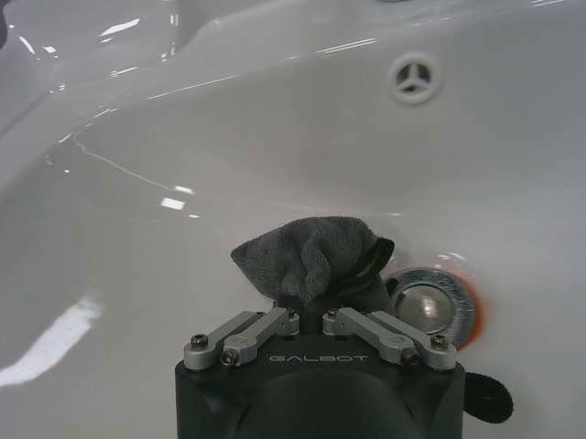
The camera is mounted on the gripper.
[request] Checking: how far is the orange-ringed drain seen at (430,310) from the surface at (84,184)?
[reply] 270 millimeters
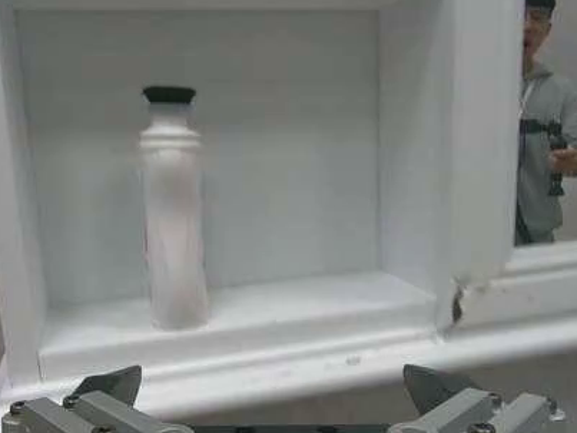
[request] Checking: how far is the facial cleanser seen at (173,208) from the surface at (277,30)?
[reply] 177 millimeters
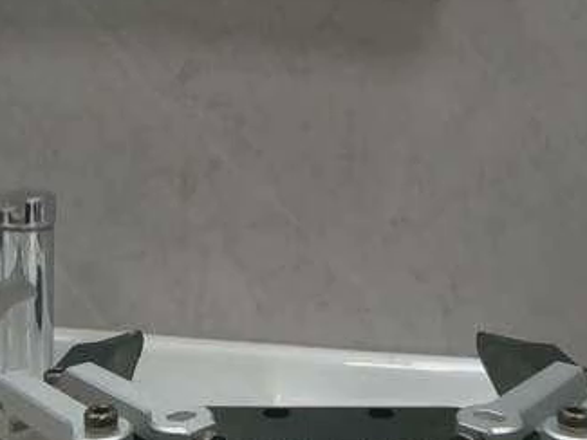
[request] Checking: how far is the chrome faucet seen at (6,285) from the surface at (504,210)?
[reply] 386 millimeters
